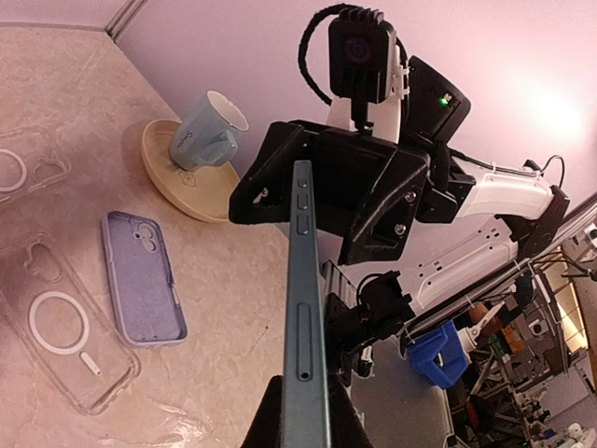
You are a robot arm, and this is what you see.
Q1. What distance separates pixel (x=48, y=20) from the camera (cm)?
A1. 39.0

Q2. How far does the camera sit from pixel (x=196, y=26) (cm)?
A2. 57.5

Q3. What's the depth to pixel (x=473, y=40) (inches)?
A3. 19.8

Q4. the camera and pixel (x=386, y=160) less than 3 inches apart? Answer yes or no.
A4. No.

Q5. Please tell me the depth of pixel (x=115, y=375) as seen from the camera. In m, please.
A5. 0.224

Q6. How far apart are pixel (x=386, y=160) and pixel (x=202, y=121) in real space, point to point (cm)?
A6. 32.8

